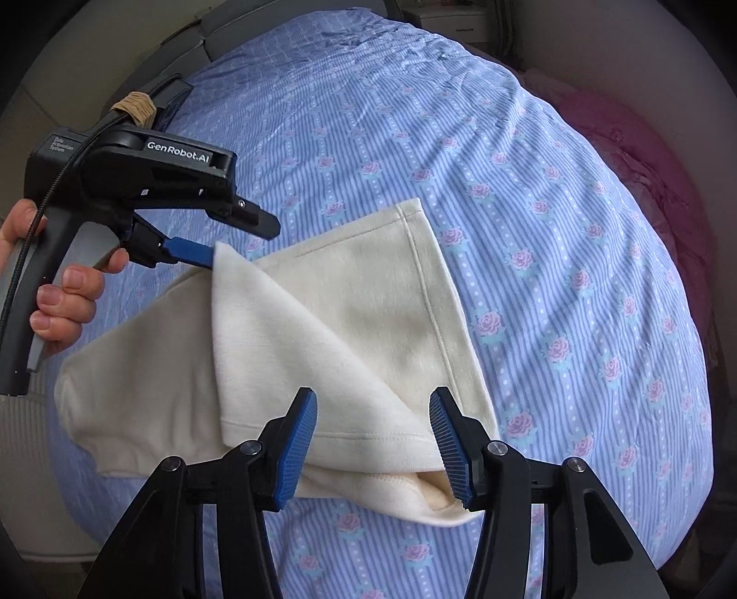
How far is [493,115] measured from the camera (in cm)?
29.4

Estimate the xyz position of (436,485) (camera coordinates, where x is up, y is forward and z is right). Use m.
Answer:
(-0.120, 0.171, 0.046)

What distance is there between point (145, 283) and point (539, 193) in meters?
0.57

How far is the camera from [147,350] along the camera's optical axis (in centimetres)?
29.2

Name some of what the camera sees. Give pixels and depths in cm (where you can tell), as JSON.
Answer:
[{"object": "pants", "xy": [350, 322], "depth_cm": 24.6}, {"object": "pink cloth", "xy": [645, 193]}]

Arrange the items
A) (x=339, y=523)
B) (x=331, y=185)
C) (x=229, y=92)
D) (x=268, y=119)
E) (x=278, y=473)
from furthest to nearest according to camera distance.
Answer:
(x=229, y=92)
(x=268, y=119)
(x=331, y=185)
(x=339, y=523)
(x=278, y=473)

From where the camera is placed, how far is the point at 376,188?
289 millimetres

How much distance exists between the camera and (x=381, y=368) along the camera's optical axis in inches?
8.87

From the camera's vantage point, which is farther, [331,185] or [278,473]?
[331,185]

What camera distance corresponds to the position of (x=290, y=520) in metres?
0.20

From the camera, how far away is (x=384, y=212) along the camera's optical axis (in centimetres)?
27.0

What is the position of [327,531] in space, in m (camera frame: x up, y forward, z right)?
(-0.188, 0.193, -0.040)

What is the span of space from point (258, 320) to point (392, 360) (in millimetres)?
112

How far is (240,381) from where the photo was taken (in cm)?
20.4

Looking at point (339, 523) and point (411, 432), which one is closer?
point (411, 432)

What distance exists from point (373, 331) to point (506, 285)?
122 millimetres

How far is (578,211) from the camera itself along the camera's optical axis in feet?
0.74

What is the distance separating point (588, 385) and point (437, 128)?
339 millimetres
